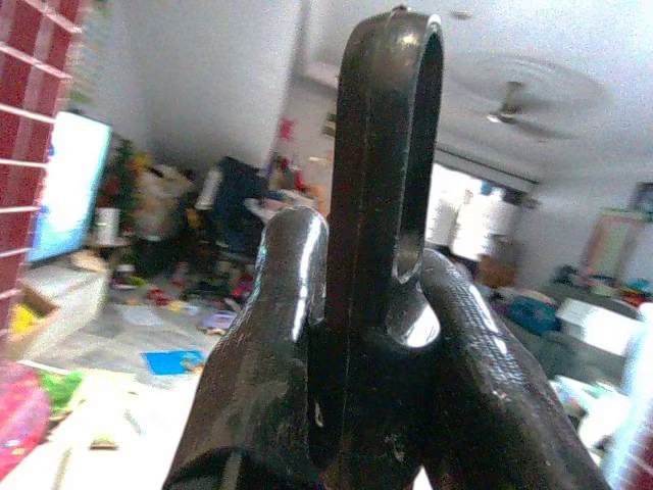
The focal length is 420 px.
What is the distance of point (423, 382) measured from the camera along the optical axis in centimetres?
6.2

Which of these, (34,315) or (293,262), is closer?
(293,262)

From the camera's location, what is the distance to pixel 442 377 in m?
0.062

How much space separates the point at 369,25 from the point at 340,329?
4.8 centimetres

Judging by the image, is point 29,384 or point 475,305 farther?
point 29,384

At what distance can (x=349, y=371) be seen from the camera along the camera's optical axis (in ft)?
0.206

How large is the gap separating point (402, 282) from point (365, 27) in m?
0.041

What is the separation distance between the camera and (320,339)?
0.215 ft

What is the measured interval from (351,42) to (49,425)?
42.39 inches

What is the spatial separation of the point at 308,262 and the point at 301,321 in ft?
0.055

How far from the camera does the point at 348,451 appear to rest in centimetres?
6.6

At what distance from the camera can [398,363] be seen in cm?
6.1

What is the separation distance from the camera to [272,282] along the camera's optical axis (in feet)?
0.240

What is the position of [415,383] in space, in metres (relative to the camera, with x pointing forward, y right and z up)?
(0.062, 0.013, -0.021)

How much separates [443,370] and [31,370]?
1023 millimetres

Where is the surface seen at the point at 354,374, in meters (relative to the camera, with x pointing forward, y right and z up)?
(0.063, 0.004, -0.019)

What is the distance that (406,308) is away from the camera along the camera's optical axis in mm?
64

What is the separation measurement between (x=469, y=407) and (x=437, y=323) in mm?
13

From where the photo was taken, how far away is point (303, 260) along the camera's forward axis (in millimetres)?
81

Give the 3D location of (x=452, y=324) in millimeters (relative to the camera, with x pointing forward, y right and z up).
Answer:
(64, 19, -12)

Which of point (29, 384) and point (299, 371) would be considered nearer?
point (299, 371)
